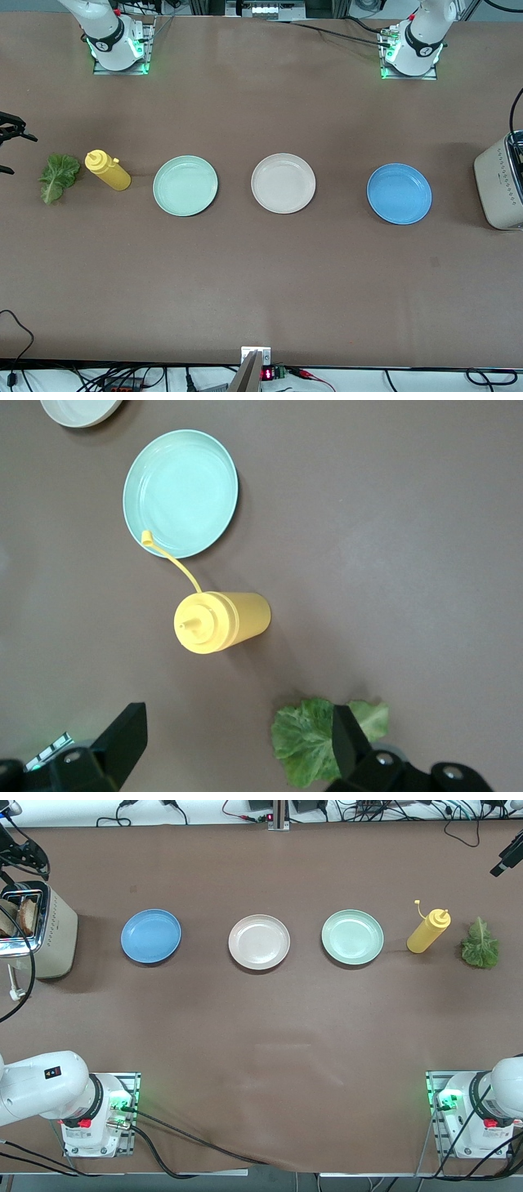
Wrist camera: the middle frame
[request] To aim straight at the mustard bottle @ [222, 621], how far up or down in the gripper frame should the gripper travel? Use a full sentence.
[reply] The vertical component of the mustard bottle @ [222, 621]'s offset from the gripper axis, in the wrist image, is 0.8 inches up.
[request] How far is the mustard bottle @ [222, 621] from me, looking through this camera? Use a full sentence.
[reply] The z-distance from the camera to the mustard bottle @ [222, 621] is 12.1 inches.
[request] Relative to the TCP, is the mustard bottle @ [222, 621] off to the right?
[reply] No
